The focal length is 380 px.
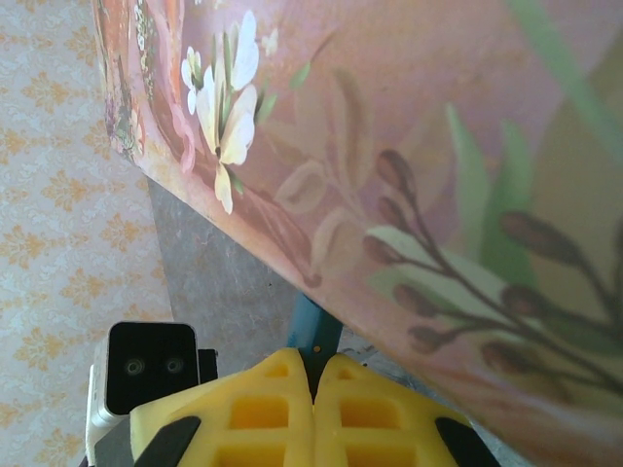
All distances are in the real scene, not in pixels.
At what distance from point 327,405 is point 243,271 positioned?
22.7 centimetres

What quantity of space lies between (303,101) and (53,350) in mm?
624

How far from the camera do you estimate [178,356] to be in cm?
18.5

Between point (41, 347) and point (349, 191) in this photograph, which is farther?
point (41, 347)

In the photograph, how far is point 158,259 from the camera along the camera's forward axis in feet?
1.997

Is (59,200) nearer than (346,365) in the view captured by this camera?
No

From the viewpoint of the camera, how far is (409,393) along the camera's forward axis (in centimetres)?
7.1

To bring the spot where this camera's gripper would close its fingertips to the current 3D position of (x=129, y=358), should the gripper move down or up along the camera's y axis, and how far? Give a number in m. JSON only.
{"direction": "down", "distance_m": 0.023}

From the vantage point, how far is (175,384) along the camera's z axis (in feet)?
0.582

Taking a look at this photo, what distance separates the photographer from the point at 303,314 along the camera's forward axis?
89mm

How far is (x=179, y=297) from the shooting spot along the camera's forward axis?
46.7 centimetres

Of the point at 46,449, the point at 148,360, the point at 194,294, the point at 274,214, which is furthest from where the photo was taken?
the point at 46,449

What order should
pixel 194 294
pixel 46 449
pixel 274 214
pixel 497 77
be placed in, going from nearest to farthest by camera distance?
1. pixel 497 77
2. pixel 274 214
3. pixel 194 294
4. pixel 46 449

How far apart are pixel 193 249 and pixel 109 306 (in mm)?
275

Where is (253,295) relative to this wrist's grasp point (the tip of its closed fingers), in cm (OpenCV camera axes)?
(-4.6, 1.3, 18.7)

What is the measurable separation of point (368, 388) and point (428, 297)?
0.114 ft

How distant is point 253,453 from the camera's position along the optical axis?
0.059 meters

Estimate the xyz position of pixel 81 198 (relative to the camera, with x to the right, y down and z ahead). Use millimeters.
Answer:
(-344, -46, 555)

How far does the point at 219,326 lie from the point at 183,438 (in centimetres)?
31.4

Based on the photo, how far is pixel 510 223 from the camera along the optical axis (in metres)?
0.038

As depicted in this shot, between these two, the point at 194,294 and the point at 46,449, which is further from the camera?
the point at 46,449

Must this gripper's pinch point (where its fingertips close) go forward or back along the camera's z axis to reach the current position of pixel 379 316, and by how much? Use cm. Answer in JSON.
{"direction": "back", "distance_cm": 4.1}

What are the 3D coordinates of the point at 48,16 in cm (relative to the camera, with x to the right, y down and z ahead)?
(-38.6, -30.9, 54.5)

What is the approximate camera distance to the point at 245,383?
7.5 cm

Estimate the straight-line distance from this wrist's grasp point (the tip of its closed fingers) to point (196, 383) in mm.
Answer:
114

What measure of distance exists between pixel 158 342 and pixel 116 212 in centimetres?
46.5

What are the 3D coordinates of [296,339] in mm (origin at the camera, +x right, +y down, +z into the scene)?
(-5, 26, 90)
